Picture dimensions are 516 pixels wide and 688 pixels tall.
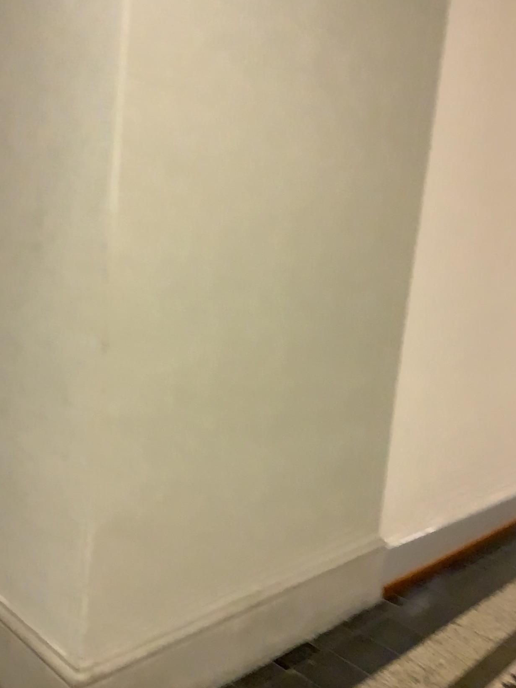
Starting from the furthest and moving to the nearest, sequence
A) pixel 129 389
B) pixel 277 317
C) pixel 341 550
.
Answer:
pixel 341 550, pixel 277 317, pixel 129 389

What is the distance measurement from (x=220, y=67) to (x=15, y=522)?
1.47 m

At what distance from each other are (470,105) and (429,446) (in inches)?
57.5

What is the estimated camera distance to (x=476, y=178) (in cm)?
291

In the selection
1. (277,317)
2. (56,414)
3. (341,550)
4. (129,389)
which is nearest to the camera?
(129,389)

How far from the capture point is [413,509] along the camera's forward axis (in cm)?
300

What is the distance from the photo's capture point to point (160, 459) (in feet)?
6.06

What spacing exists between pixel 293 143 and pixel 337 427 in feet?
3.32

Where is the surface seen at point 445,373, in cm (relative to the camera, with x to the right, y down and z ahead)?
(84, 13, 299)

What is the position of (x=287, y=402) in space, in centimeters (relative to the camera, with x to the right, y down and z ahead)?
(10, 19, 220)

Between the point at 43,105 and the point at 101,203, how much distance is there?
43cm

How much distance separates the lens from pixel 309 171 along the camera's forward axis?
2.10m

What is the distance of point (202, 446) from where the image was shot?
6.41 ft

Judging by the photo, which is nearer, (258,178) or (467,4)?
(258,178)

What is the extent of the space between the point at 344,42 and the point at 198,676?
2.02 m

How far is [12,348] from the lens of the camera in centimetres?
208

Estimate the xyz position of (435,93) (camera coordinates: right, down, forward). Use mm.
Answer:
(672, -949, 2552)

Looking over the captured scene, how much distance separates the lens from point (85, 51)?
1.75m

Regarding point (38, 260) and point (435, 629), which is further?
point (435, 629)

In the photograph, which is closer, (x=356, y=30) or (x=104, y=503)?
(x=104, y=503)

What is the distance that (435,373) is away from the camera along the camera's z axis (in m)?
2.93

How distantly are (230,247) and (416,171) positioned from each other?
101cm

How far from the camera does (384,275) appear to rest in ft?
8.26
